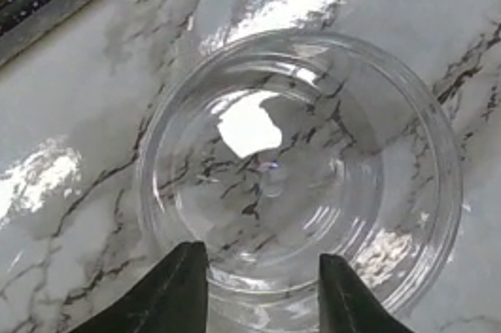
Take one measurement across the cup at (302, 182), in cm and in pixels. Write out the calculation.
Real size ≈ 10.7 cm
Edges: (202, 62), (405, 305)
Apparent size = √((405 − 202)² + (305 − 62)²) = 317 px
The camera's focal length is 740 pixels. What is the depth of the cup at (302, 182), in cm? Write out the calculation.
Distance from the camera = focal length × real size ÷ apparent size = 740 × 10.7 ÷ 317 = 25.0 cm
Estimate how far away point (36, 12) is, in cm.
19.5
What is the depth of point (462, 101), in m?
0.256
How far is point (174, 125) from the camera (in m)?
0.239
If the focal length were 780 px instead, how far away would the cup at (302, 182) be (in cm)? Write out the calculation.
Distance from the camera = focal length × real size ÷ apparent size = 780 × 10.7 ÷ 317 = 26.3 cm
